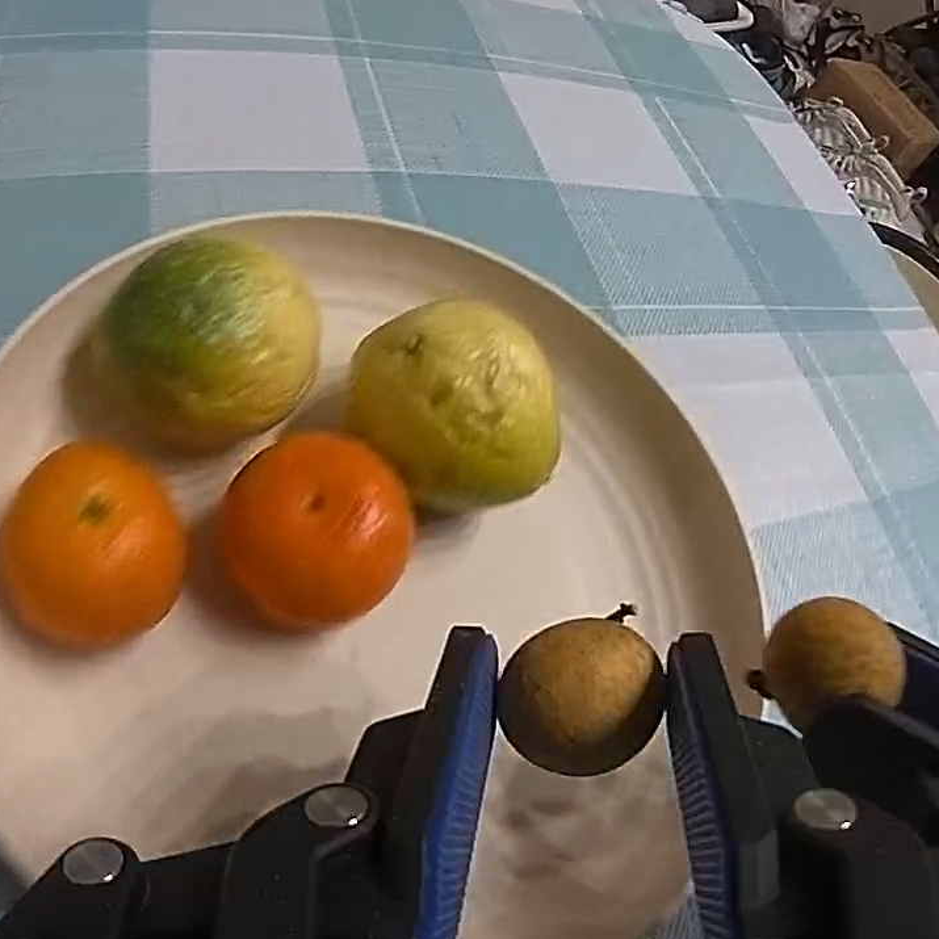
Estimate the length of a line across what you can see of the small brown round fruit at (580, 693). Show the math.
Physical size: about 2.6 cm
Endpoints: (559, 622), (605, 773)
Size in the image = sqrt((605 - 559)^2 + (773 - 622)^2) = 158 px
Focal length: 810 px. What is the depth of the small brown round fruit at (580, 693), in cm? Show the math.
Depth = focal length * physical size / size in the image = 810 * 2.6 / 158 = 13.3 cm
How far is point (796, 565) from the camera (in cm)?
29.2
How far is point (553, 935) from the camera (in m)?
0.17
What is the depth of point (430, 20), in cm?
38.0
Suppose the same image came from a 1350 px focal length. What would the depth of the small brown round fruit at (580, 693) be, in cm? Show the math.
Depth = focal length * physical size / size in the image = 1350 * 2.6 / 158 = 22.2 cm
